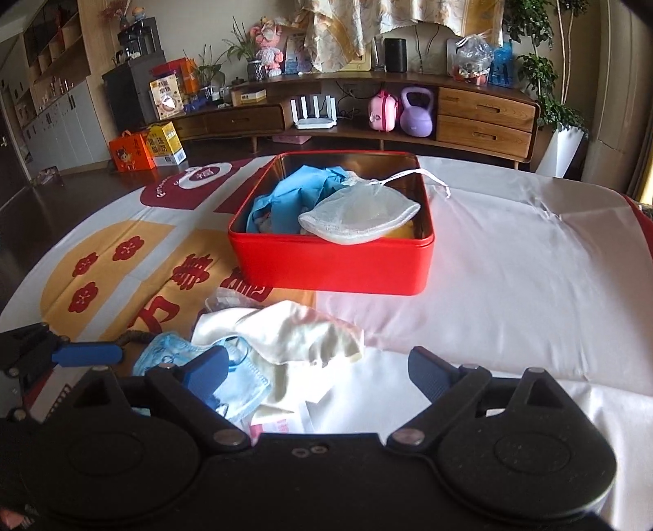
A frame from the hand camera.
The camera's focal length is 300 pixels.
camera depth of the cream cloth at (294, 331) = 22.6 centimeters
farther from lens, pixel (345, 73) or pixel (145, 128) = pixel (145, 128)
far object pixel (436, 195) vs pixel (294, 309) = pixel (436, 195)
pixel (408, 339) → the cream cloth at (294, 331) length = 9.2 centimeters
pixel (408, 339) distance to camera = 23.6 centimeters
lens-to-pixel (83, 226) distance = 46.1 centimeters
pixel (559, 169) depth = 116.0 centimeters
